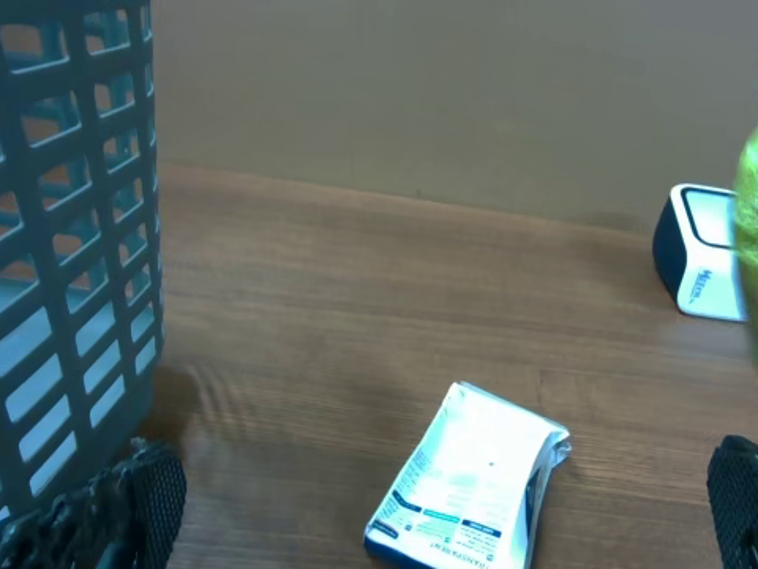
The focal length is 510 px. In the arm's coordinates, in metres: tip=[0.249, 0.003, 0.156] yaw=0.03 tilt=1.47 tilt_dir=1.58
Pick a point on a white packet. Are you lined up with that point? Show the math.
White packet: pixel (454, 520)
Spot straight below the gripper: below the image
Gap right in the image ≈ 0.025 m
Gap up in the image ≈ 0.087 m
Image right, in the arm's axes = (cos(yaw), sin(yaw)) = (cos(0.03), sin(0.03)) = (1.000, 0.030)
Image up, in the arm's axes = (-sin(yaw), cos(yaw)) = (-0.030, 1.000)
Move = gap right · image right + gap up · image up = 0.025 · (1.000, 0.030) + 0.087 · (-0.030, 1.000) = (0.022, 0.088) m
New position = tip + move = (0.249, 0.003) + (0.022, 0.088) = (0.271, 0.091) m
Distance to move = √(0.022² + 0.088²) = 0.091 m
Lined up (within 0.02 m)? 0.091 ≥ 0.02, so no
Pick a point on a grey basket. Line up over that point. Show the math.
Grey basket: pixel (54, 299)
Spot straight below the gripper: below the image
Gap right in the image ≈ -0.140 m
Gap up in the image ≈ 0.094 m
Image right, in the arm's axes = (cos(yaw), sin(yaw)) = (cos(0.03), sin(0.03)) = (1.000, 0.030)
Image up, in the arm's axes = (-sin(yaw), cos(yaw)) = (-0.030, 1.000)
Move = gap right · image right + gap up · image up = -0.140 · (1.000, 0.030) + 0.094 · (-0.030, 1.000) = (-0.143, 0.090) m
New position = tip + move = (0.249, 0.003) + (-0.143, 0.090) = (0.106, 0.093) m
Distance to move = √((-0.143)² + 0.090²) = 0.169 m
Already lined up (within 0.02 m)? 0.169 ≥ 0.02, so no
